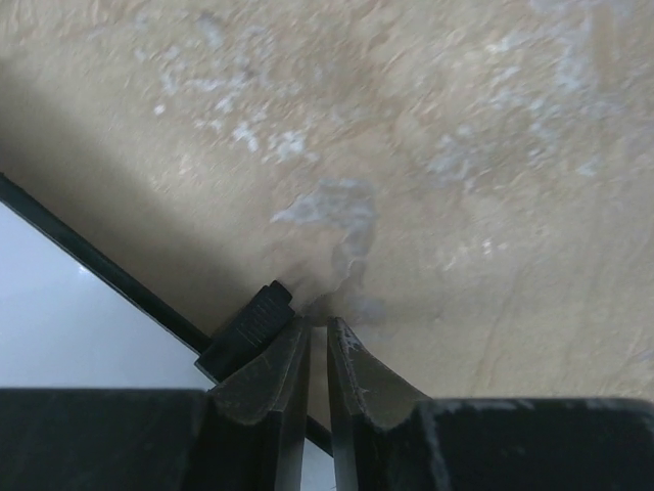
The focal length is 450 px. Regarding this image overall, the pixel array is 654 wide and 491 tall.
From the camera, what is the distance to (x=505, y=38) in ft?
0.414

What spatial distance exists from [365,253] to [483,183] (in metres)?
0.043

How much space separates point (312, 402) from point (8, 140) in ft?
0.459

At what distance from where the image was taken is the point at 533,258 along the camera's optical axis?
145mm

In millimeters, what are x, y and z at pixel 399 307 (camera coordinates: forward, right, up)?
(153, 25, -21)

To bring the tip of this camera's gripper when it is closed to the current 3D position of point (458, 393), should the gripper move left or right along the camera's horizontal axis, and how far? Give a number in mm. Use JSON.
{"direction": "right", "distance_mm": 52}

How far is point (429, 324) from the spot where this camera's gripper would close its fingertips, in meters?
0.040

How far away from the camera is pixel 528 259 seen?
14.5cm

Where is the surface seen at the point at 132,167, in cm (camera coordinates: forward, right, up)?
(14.4, -6.4, 2.5)

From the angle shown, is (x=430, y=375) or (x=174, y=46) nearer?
(x=174, y=46)

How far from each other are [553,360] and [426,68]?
109 millimetres

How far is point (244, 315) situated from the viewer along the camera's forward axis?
5.49 inches

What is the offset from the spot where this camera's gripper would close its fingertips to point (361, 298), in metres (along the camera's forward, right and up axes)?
(0.005, 0.016, 0.010)

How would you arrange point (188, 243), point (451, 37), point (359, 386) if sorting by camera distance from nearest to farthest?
point (359, 386)
point (451, 37)
point (188, 243)

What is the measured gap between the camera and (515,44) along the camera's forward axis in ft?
0.415

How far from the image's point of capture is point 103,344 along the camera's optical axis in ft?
0.526

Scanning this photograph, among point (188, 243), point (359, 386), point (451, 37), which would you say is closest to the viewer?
point (359, 386)

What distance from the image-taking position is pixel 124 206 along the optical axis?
14.8 centimetres

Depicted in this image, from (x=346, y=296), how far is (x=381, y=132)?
55 mm

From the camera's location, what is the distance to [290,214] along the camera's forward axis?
0.477 feet

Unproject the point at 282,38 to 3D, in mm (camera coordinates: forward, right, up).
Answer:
(130, -13, 60)

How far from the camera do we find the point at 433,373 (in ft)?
0.526

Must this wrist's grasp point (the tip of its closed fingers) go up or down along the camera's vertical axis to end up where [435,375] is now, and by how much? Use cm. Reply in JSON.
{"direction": "down", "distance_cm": 1.9}

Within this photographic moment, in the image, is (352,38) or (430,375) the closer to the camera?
(352,38)

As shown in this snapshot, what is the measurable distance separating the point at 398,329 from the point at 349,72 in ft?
0.283

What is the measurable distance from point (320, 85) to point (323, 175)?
0.027m
